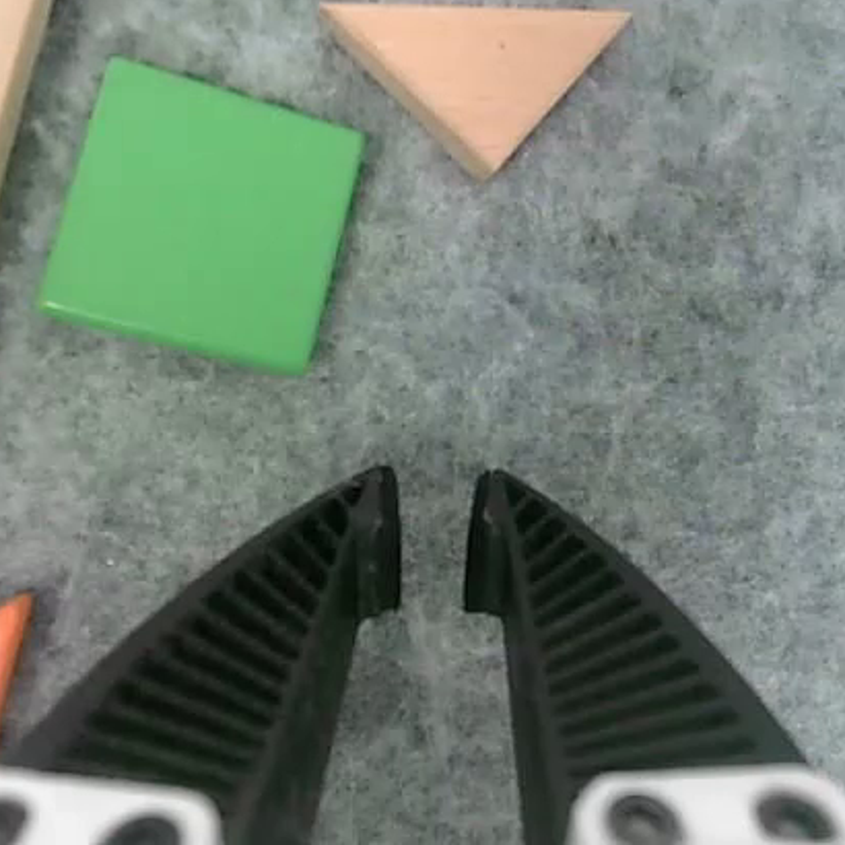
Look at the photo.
Is the green square's width under 70 mm? Yes or no? yes
How far is the green square from me, looking through this camera? Roughly is fine. 121 mm or so.
At what distance from the camera does the tan triangle located at column 481, row 73 appear? Roughly is fine. Maybe 133 mm.
Tell me how far it is between the green square located at column 211, row 194 and the tan triangle located at column 481, row 73. Roughly is fine. About 42 mm, straight-line.
